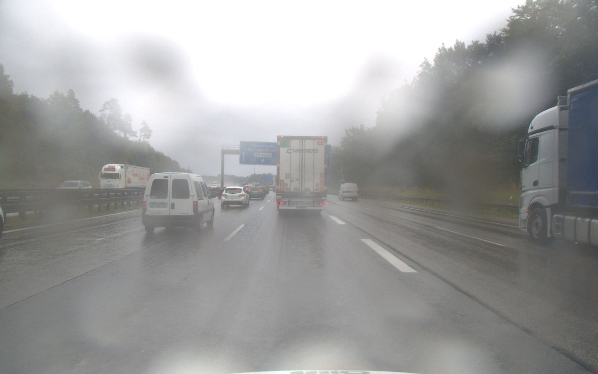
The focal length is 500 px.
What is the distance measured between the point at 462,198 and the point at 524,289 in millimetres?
40721

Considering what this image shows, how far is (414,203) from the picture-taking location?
5532 centimetres

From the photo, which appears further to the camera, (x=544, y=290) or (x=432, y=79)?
(x=432, y=79)

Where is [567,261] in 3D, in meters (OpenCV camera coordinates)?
(5.80, 1.61, 11.07)

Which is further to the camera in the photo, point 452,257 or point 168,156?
point 168,156

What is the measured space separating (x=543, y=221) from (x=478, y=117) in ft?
142

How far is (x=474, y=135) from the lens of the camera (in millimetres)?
56693

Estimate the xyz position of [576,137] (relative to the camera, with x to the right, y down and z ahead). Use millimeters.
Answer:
(6976, -1121, 12882)

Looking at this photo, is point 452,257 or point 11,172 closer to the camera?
point 452,257

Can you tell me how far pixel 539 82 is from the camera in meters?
45.4

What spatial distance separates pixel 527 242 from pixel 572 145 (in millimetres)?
3080

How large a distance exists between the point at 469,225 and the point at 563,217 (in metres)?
7.80

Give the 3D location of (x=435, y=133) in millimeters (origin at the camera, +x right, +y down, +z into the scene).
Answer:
(18646, -6864, 71233)

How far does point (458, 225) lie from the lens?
2093cm

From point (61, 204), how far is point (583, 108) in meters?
20.1

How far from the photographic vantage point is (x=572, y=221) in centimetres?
1278

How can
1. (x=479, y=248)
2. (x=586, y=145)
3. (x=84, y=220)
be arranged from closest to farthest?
1. (x=586, y=145)
2. (x=479, y=248)
3. (x=84, y=220)

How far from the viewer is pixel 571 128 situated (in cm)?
1296

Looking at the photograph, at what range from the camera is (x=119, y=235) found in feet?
49.3

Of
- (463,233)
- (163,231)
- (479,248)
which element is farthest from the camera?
(463,233)

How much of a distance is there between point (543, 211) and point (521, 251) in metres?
2.17

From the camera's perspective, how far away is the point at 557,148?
13570 mm

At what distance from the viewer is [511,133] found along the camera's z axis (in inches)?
1978
